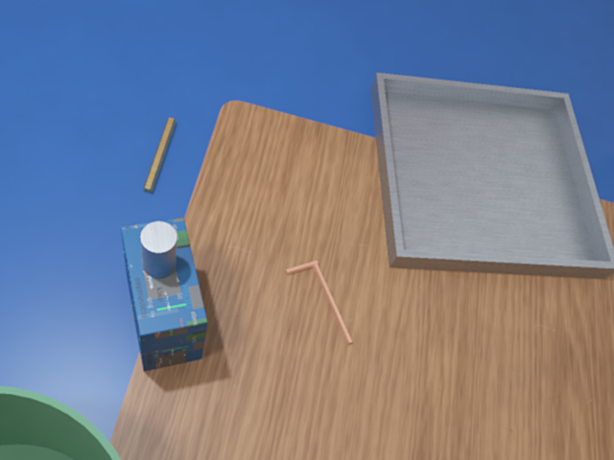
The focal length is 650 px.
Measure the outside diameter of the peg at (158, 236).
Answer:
0.8 inches
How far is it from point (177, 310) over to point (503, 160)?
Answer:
13.8 inches
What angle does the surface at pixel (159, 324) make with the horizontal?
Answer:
0°
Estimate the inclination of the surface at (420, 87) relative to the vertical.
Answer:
1°
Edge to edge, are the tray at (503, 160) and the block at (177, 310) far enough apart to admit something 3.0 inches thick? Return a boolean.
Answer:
true
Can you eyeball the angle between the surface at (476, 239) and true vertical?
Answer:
90°
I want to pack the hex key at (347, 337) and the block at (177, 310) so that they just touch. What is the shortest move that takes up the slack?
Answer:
3.0 inches
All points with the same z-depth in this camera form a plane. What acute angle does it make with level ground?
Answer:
31°
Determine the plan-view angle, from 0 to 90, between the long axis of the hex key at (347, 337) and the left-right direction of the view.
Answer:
67°
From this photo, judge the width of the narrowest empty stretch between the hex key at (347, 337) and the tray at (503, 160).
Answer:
2.2 inches
